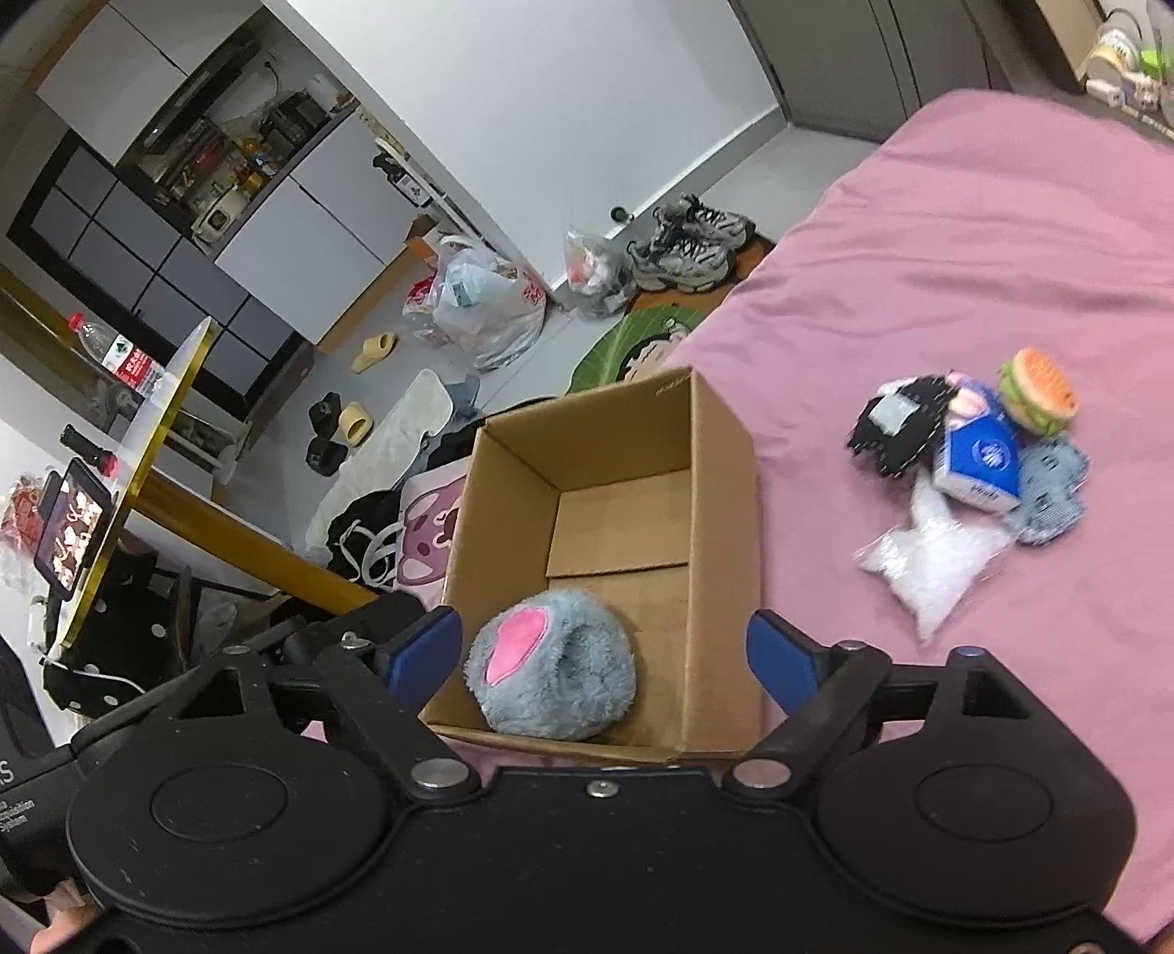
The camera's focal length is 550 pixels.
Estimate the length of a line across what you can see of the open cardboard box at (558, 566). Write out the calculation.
True size: about 17.7 cm
Endpoints: (448, 569), (761, 562)
Apparent size = sqrt((761 - 448)^2 + (569 - 562)^2) = 313 px
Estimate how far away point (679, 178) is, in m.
1.263
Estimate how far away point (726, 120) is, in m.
1.221
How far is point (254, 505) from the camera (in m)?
1.898
